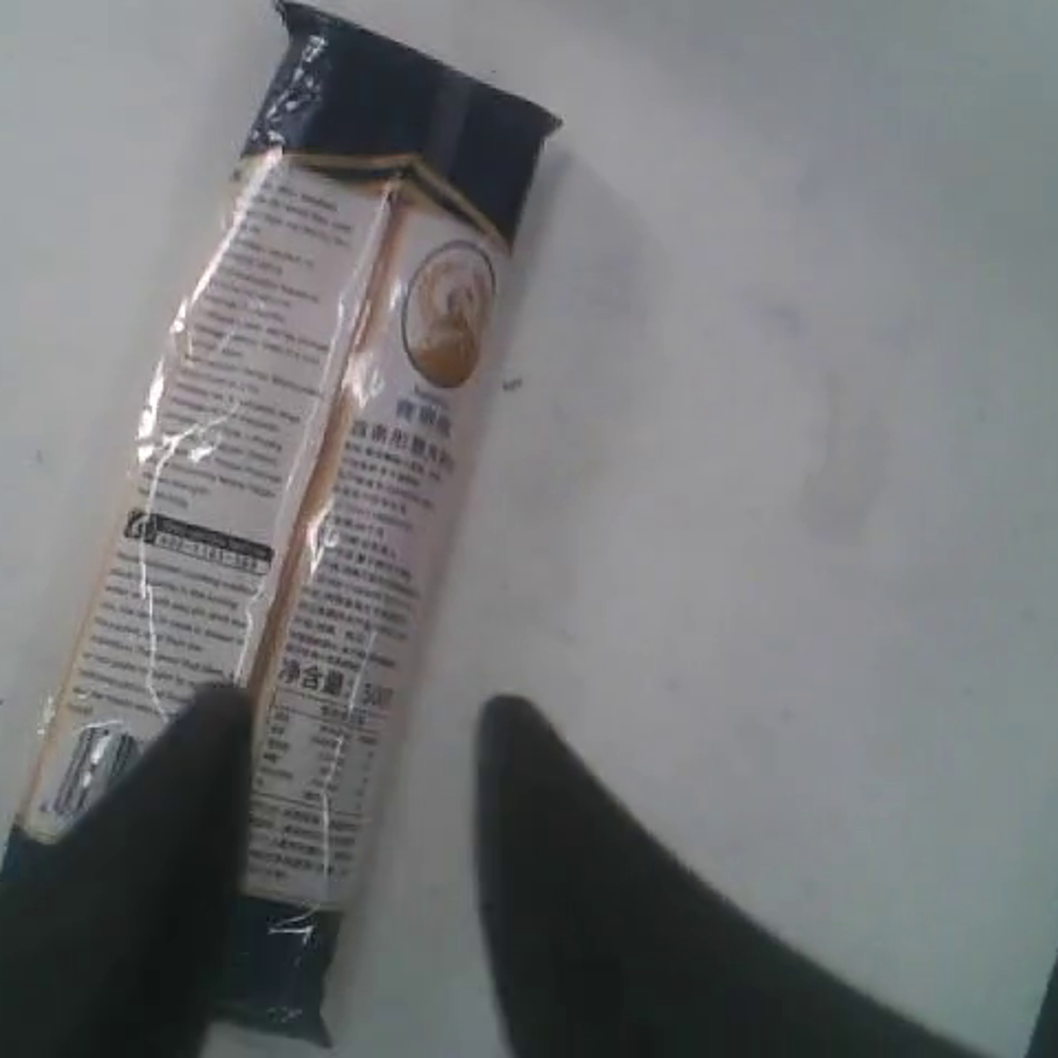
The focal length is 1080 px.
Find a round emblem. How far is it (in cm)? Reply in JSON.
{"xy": [444, 305], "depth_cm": 31.8}
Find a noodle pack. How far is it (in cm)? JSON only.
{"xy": [307, 508], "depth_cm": 29.6}
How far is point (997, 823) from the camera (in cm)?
37.2
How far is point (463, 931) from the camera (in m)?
0.317
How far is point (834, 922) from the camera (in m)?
0.349
